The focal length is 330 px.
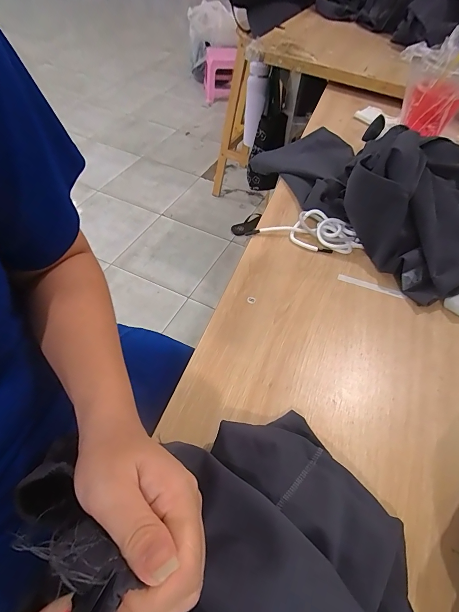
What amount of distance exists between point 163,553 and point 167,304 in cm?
128.9

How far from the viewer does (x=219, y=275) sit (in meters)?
1.48

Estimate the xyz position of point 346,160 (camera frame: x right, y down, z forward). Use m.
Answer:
(0.226, -0.276, 0.637)

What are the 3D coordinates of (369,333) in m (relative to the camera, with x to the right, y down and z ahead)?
(0.184, 0.037, 0.421)

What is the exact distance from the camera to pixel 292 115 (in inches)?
48.27

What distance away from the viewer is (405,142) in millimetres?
455

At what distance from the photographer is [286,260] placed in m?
0.50

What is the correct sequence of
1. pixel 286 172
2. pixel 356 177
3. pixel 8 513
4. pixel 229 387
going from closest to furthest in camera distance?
pixel 8 513, pixel 229 387, pixel 356 177, pixel 286 172

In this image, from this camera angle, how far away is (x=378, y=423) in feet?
1.13

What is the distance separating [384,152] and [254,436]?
1.407 feet

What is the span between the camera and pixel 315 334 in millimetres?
414

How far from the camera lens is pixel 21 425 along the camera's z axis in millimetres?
271

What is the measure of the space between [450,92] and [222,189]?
1.41m

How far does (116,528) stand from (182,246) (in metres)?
1.53

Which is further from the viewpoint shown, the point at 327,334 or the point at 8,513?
the point at 327,334

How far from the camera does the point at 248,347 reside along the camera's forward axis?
15.72 inches

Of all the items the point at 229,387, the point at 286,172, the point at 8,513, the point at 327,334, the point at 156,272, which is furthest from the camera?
the point at 156,272

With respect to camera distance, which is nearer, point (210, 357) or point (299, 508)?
point (299, 508)

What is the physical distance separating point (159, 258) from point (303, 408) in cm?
131.4

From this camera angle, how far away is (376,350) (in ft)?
1.33

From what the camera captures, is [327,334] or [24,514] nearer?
[24,514]

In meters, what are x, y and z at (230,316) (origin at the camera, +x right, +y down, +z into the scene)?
(0.003, 0.015, 0.427)
